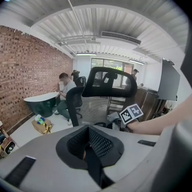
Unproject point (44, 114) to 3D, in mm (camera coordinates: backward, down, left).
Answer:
(-1058, 478, 1306)

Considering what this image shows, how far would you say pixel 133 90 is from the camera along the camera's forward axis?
32.4cm

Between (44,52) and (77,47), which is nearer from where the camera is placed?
(44,52)

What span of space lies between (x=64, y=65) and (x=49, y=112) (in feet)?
8.53

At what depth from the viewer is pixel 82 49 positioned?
2838 mm

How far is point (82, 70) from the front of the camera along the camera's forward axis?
12.543ft

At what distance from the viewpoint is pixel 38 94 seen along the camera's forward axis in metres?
1.26

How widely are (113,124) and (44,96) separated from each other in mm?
1836

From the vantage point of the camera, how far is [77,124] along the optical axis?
321 millimetres

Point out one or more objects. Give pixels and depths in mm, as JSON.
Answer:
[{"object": "chair", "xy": [109, 81], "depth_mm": 300}]

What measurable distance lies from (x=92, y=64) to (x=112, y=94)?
4.18 meters

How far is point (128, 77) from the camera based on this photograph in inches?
12.31

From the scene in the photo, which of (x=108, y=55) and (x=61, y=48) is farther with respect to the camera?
(x=108, y=55)

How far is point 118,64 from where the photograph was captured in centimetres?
374.7

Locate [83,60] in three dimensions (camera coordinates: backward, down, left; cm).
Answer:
(-361.7, -260.8, 85.8)

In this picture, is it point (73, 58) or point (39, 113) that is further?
point (73, 58)

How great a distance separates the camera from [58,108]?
107.9cm

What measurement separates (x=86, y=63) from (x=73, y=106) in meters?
4.21
